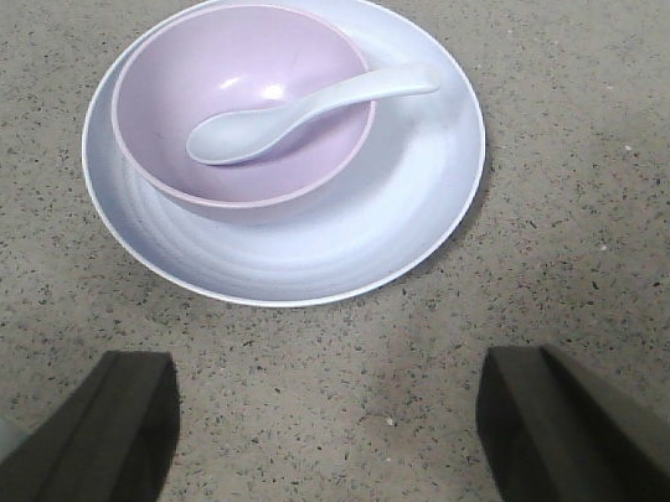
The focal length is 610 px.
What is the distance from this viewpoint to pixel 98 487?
0.079 metres

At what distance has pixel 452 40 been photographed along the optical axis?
0.420 m

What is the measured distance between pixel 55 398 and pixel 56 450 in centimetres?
24.2

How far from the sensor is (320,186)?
289 mm

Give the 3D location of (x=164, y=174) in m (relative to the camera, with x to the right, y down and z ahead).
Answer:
(-0.092, -0.041, 0.328)

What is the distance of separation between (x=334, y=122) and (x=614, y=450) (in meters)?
0.286

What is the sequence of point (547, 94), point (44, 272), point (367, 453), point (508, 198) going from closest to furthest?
point (367, 453)
point (44, 272)
point (508, 198)
point (547, 94)

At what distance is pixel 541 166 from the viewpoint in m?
0.371

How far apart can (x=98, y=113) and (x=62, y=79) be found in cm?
7.3

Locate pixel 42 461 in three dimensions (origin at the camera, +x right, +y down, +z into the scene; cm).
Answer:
(-3.9, 2.8, 8.2)

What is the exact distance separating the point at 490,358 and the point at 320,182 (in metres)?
0.188

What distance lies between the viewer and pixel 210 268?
323mm

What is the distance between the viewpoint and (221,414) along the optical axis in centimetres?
29.9

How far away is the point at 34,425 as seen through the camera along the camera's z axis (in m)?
0.295

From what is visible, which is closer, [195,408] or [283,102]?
[195,408]

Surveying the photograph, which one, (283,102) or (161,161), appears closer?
(161,161)

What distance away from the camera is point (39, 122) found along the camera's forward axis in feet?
1.249

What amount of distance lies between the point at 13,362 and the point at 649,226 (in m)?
0.350

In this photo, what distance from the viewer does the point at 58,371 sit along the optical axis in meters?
0.308

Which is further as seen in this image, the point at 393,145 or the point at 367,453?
the point at 393,145

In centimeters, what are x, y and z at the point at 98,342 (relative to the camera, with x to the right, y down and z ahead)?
(-12.1, 4.7, 31.5)

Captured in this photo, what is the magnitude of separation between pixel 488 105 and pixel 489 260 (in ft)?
0.371

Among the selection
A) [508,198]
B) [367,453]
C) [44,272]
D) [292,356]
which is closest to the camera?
[367,453]
